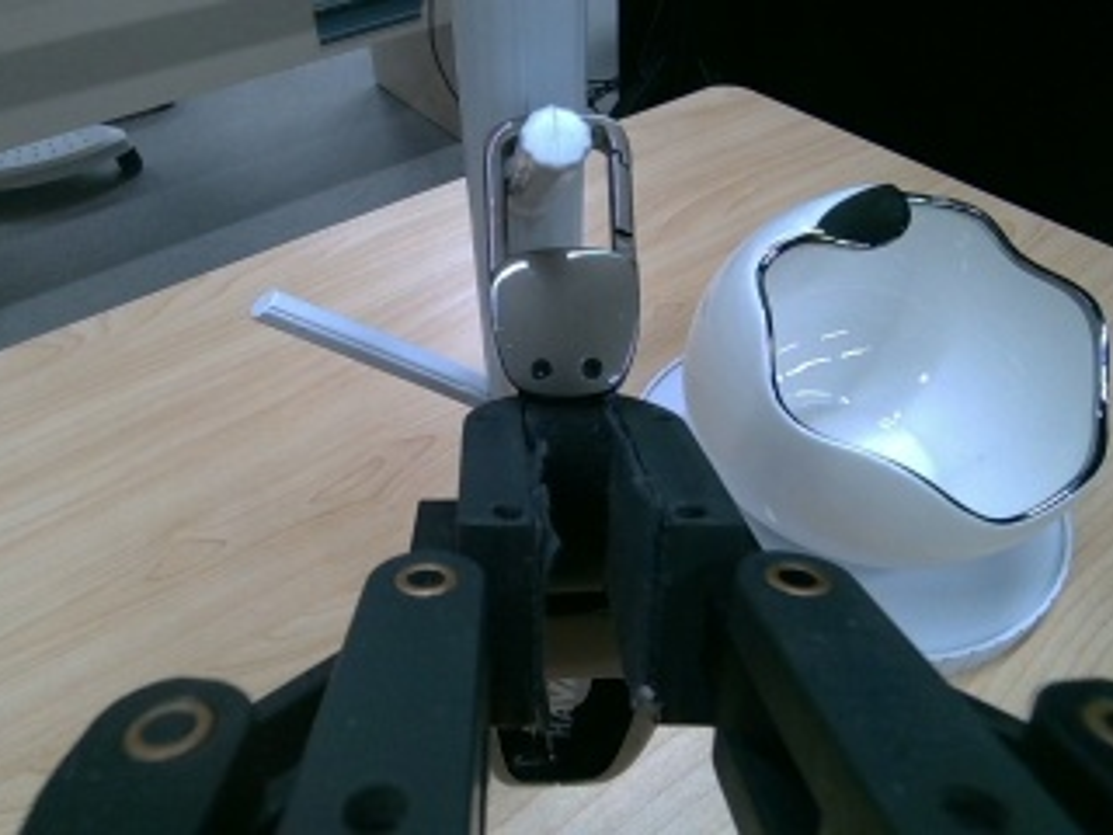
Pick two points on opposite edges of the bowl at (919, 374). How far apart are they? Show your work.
Real size ≈ 12.8 cm
Edge pixels: (720, 268), (1069, 515)
Size in pixels = √((1069 - 720)² + (515 - 268)²) = 428 px
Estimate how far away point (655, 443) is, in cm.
9.5
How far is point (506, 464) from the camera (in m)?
0.091
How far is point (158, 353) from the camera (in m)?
0.388
